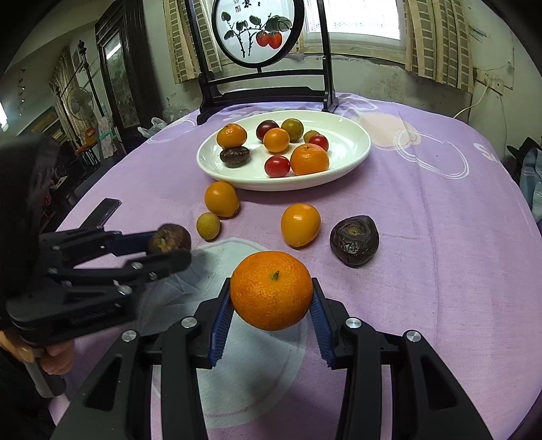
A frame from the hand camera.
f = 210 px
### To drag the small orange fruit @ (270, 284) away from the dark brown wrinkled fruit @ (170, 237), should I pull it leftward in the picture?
no

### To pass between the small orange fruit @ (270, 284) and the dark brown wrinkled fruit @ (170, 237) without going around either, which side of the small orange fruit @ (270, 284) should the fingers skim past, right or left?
left

